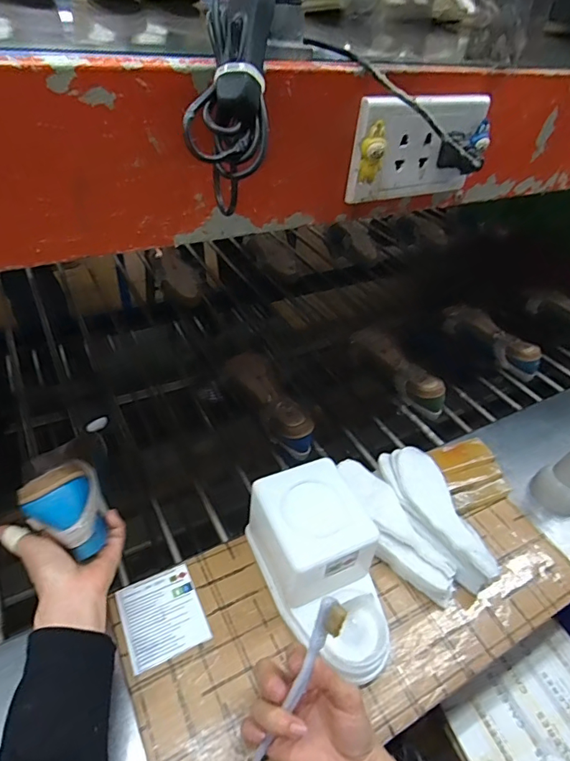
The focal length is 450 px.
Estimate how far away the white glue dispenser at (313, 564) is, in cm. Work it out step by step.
Edge pixels: (285, 470), (373, 679)
True span ≈ 23.1 cm
Apparent span = √((373 − 285)² + (679 − 470)²) = 227 px
Depth = focal length × true span ÷ apparent span = 450 × 23.1 ÷ 227 = 45.8 cm
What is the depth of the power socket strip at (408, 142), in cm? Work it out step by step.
Edge pixels: (358, 113), (488, 112)
True span ≈ 9.7 cm
Apparent span = √((488 − 358)² + (113 − 112)²) = 130 px
Depth = focal length × true span ÷ apparent span = 450 × 9.7 ÷ 130 = 33.6 cm
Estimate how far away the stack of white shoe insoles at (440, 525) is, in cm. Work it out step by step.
Edge pixels: (394, 450), (490, 583)
True span ≈ 20.1 cm
Apparent span = √((490 − 394)² + (583 − 450)²) = 164 px
Depth = focal length × true span ÷ apparent span = 450 × 20.1 ÷ 164 = 55.2 cm
